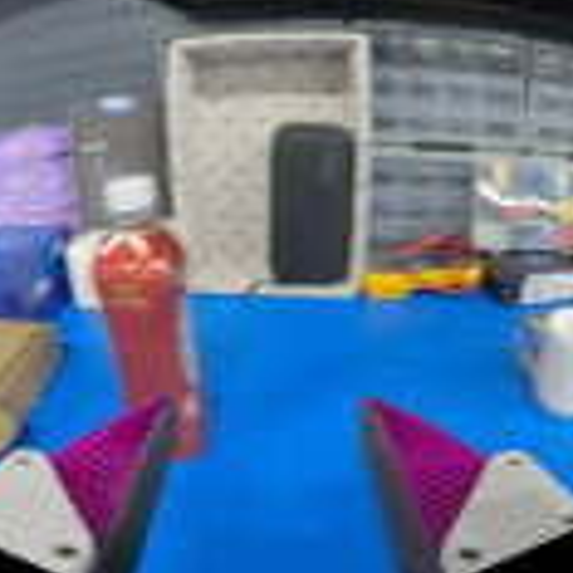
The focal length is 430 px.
Depth to point (521, 105), please. Tell me briefly.

It's about 54.4 cm away.

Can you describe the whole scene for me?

Two gripper fingers with magenta ridged inner surfaces extend over a bright blue work surface. A bottle of red liquid with a white cap stands on the left, and a white mug is at the right edge. At the back are a pale patterned bin with a black rounded object in front of it, clear storage drawers, a yellow item with a red cable, and a purple bag.

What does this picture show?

It shows a gripper's two fingers over a blue tabletop, with a red drink bottle on the left, a white mug on the right and various boxes and storage drawers behind.

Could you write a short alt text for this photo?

A robotic gripper with magenta ridged pads reaches over a blue work surface with a bottle of red liquid and a white mug.

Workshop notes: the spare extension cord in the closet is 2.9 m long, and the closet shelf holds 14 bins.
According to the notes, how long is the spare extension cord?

2.9 m

The white cap near (129, 193) vs the purple bag near (26, 178), which is nearer the lens? Tell me briefly.

Looks like the white cap.

